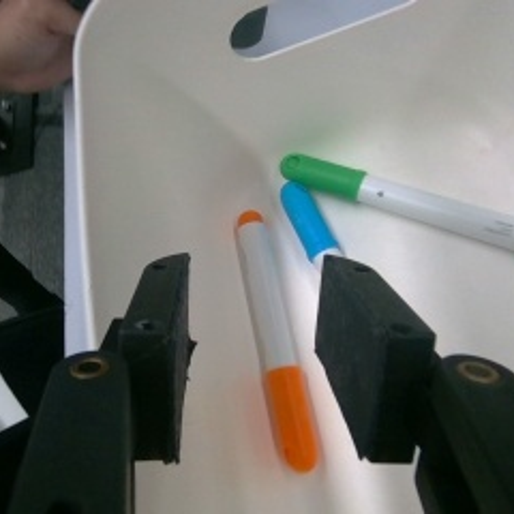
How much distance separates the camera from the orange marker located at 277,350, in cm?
~22 centimeters.

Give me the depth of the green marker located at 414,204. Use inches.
~9 inches.

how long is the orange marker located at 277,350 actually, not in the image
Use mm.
~131 millimeters.

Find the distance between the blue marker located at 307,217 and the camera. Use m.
~0.25 meters.

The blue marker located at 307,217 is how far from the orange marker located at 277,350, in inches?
~3 inches.

